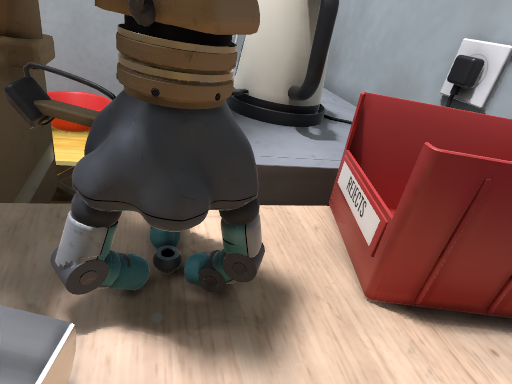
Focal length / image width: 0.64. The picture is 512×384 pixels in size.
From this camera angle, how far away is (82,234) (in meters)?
0.170

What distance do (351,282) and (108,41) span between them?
1552 millimetres

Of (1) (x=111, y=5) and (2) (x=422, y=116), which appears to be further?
(2) (x=422, y=116)

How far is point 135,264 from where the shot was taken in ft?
0.691

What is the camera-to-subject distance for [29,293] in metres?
0.205

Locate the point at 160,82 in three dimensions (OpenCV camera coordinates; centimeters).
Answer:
(-4.3, -5.0, 15.1)

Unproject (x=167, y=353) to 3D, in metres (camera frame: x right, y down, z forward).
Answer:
(-0.050, 0.091, 0.187)

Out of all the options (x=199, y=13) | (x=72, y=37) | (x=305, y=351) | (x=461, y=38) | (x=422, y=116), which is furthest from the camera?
(x=72, y=37)

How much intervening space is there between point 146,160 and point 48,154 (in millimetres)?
512

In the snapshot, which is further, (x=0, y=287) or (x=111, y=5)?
(x=0, y=287)

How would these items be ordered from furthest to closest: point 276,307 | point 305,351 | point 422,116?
point 422,116 > point 276,307 > point 305,351

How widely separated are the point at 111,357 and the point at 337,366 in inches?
5.08

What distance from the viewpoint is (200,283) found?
22.6 centimetres

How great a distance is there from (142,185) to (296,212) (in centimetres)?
21.5

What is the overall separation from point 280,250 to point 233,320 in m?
0.086

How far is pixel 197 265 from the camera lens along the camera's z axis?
0.224 m

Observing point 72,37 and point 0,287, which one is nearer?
point 0,287

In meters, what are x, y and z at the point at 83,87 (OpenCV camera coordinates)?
(-0.780, -0.472, 1.505)

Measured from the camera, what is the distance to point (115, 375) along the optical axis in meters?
0.172

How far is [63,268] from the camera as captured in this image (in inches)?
6.96

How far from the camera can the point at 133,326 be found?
0.198 meters

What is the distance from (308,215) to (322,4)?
0.894 ft

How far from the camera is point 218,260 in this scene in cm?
21.9
